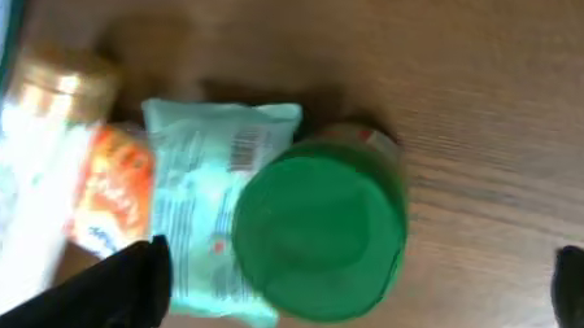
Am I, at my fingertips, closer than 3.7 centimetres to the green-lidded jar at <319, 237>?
No
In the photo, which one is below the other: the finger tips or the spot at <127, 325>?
The spot at <127, 325>
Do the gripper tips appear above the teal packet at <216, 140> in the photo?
No
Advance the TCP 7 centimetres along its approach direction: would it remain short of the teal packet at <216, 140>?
Yes
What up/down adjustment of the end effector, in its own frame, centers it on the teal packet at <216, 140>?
Down 2.9 centimetres
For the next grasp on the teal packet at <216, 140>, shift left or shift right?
left
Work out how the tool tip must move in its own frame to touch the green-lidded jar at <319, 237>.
Left 1.2 centimetres, down 3.4 centimetres, forward 5.0 centimetres
